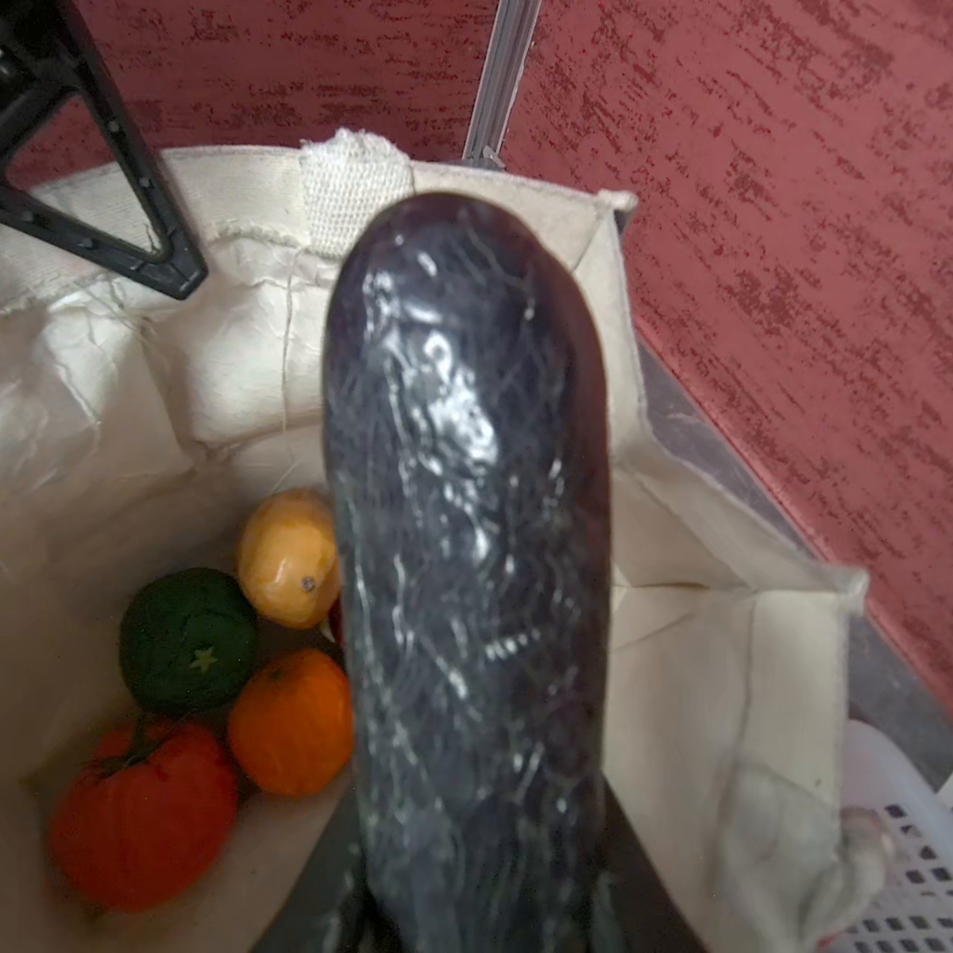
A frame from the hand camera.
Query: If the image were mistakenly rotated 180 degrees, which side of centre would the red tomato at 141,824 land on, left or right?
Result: right
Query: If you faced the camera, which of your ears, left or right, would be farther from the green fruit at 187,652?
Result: left
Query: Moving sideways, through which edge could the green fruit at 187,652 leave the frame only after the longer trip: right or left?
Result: right
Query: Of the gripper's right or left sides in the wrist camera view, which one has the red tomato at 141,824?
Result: left
